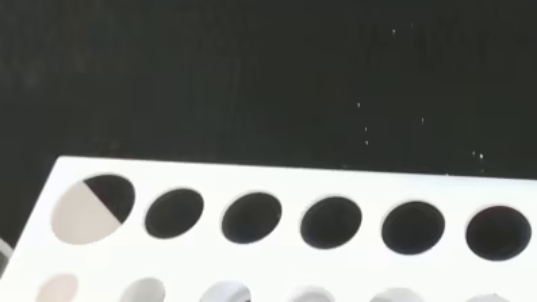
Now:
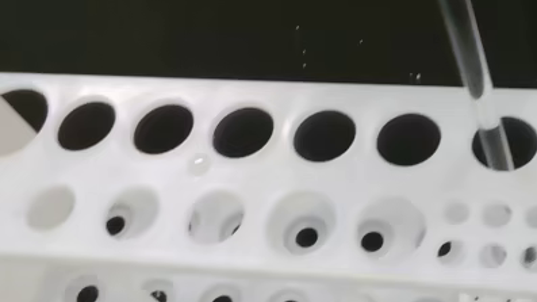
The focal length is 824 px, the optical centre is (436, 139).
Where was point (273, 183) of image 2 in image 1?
[364, 275]
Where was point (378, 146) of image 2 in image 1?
[467, 239]
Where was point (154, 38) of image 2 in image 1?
[220, 114]
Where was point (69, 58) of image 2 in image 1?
[136, 133]
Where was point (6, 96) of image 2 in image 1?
[88, 182]
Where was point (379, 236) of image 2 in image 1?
out of view
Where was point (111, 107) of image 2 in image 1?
[198, 195]
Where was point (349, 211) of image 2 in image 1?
out of view
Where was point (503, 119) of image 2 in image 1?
out of view
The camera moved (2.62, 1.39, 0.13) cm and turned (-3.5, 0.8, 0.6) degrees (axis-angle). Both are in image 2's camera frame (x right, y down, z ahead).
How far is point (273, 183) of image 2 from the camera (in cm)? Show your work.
Match in image 1: (364, 275)
Lens distortion: small
Without the rotation = (364, 275) rotated by (3.5, -0.8, -0.6) degrees = (354, 225)
Disparity in x = 354 − 273 = 81 px
Pixels from centre = 354 − 436 = -82 px
Depth = (focal length × move right − pixels from centre × move ahead) / disparity = (824 × 2.62 − (-82) × 0.13) / 81 = (2158.88 − (-10.66)) / 81 = 2169.54 / 81 = 26.8 cm
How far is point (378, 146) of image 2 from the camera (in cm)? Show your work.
Match in image 1: (467, 239)
Lens distortion: small
Without the rotation = (467, 239) rotated by (3.5, -0.8, -0.6) degrees = (456, 188)
Disparity in x = 456 − 378 = 78 px
Pixels from centre = 456 − 436 = 20 px
Depth = (focal length × move right − pixels from centre × move ahead) / disparity = (824 × 2.62 − 20 × 0.13) / 78 = (2158.88 − 2.6) / 78 = 2156.28 / 78 = 27.6 cm
